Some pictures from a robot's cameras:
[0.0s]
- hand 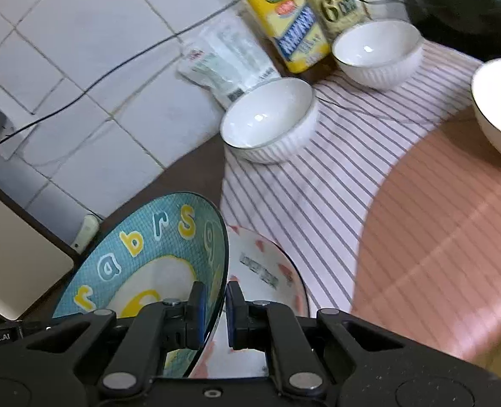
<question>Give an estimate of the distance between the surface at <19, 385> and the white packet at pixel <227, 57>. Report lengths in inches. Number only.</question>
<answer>15.7</answer>
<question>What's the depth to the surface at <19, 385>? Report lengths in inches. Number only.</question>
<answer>1.6</answer>
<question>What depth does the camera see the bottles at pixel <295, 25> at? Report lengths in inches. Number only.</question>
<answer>13.2</answer>
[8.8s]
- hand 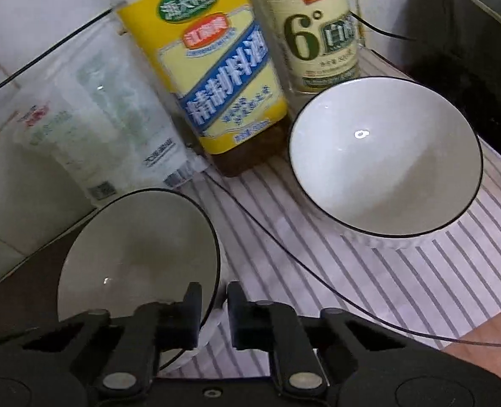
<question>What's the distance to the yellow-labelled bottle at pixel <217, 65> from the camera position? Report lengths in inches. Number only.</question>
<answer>6.2</answer>
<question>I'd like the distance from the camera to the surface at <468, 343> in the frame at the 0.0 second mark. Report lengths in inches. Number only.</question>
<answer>6.1</answer>
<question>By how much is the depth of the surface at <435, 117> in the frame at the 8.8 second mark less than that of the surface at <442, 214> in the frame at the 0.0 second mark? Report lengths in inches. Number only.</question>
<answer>2.8</answer>
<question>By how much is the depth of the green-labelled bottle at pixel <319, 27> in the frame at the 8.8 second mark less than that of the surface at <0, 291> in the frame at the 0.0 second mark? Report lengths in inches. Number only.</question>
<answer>9.4</answer>
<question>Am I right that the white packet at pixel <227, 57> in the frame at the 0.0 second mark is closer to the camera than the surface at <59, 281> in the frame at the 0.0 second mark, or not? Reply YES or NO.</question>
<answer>YES</answer>
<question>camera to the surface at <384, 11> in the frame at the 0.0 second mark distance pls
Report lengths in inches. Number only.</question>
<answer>15.8</answer>
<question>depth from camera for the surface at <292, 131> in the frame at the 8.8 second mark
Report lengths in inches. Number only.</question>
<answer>6.6</answer>
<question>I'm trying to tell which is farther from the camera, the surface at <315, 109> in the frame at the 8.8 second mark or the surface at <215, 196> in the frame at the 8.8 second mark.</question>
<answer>surface at <215, 196> in the frame at the 8.8 second mark</answer>
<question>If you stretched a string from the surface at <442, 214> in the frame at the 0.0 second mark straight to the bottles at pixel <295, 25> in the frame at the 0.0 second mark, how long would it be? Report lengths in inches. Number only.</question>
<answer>10.5</answer>
